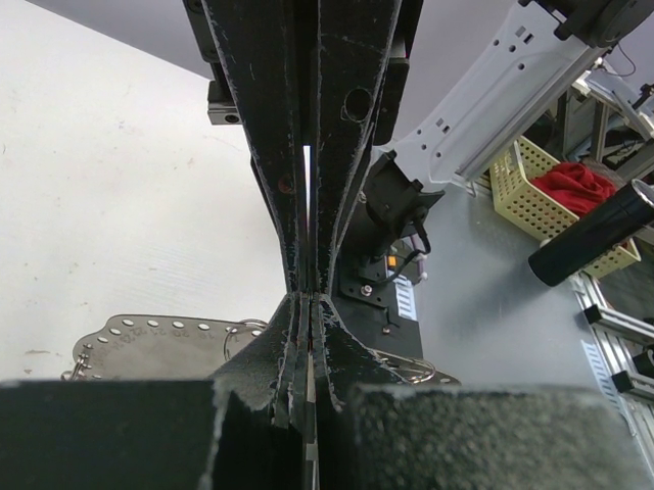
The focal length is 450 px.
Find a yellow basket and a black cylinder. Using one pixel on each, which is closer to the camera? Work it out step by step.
Yellow basket: at (543, 225), depth ≈ 83.4 cm
Black cylinder: at (636, 206), depth ≈ 64.9 cm
Comparison: 64.9 < 83.4
Closer: black cylinder
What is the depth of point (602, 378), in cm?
68.0
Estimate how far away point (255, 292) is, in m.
0.48
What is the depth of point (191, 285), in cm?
45.2
